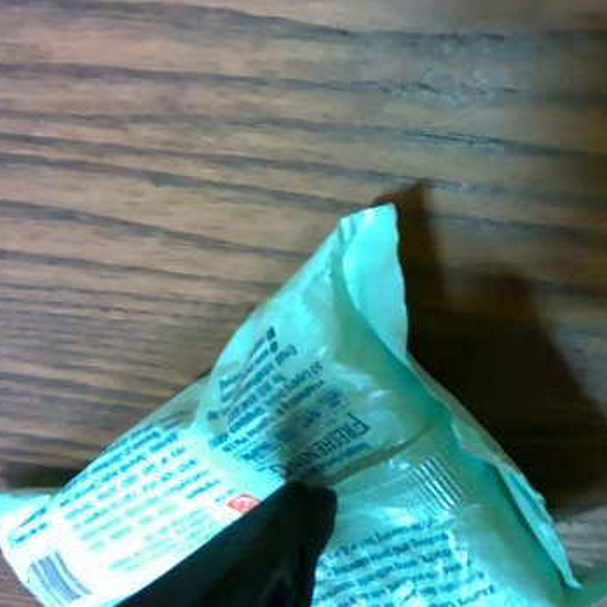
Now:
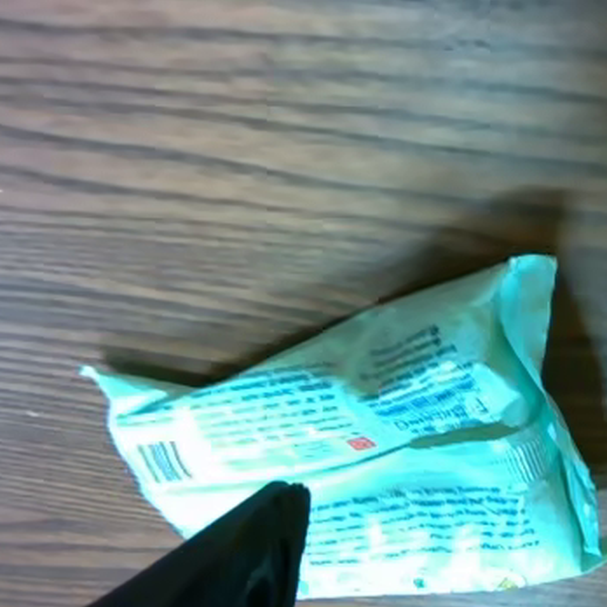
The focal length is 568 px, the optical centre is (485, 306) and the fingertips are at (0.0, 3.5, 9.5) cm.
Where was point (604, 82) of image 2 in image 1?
[574, 134]
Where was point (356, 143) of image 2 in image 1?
[279, 202]
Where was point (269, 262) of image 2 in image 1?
[181, 337]
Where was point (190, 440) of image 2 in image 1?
[71, 545]
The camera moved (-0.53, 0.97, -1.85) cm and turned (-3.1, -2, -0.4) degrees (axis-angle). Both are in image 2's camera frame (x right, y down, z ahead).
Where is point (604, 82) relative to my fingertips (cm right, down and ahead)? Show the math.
In image 1: (574, 134)
Lens distortion: small
Without the rotation = (574, 134) rotated by (3.1, 2, 0.4) degrees = (598, 99)
Disparity in y = 99 − 82 = 17 px
Pixels from centre = 99 − 306 = -207 px
Depth = (focal length × move down − pixels from centre × move ahead) / disparity = (568 × 0.97 − (-207) × (-1.85)) / 17 = (550.96 − 382.95) / 17 = 168.01 / 17 = 9.9 cm
Right of the camera = (x − centre x) × depth / focal length = (604 − 485) × 9.9 / 568 = 2.1 cm
Down from the camera = (y − centre y) × depth / focal length = (82 − 306) × 9.9 / 568 = -3.9 cm
From the fingertips = (right, down, depth) − fingertips = (2.1, -3.9, 9.9) − (0.0, 3.5, 9.5) = (2.1, -7.4, 0.4) cm
Between the fingers? no
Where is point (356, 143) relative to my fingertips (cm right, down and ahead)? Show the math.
In image 1: (279, 202)
Lens distortion: small
Without the rotation = (279, 202) rotated by (3.1, 2, 0.4) degrees = (300, 170)
Disparity in x = 300 − 356 = -56 px
Pixels from centre = 300 − 485 = -185 px
Depth = (focal length × move right − pixels from centre × move ahead) / disparity = (568 × (-0.53) − (-185) × (-1.85)) / (-56) = (-301.04 − 342.25) / (-56) = -643.29 / (-56) = 11.5 cm
Right of the camera = (x − centre x) × depth / focal length = (356 − 485) × 11.5 / 568 = -2.6 cm
Down from the camera = (y − centre y) × depth / focal length = (143 − 306) × 11.5 / 568 = -3.3 cm
From the fingertips = (right, down, depth) − fingertips = (-2.6, -3.3, 11.5) − (0.0, 3.5, 9.5) = (-2.6, -6.8, 2.0) cm
Between the fingers? no
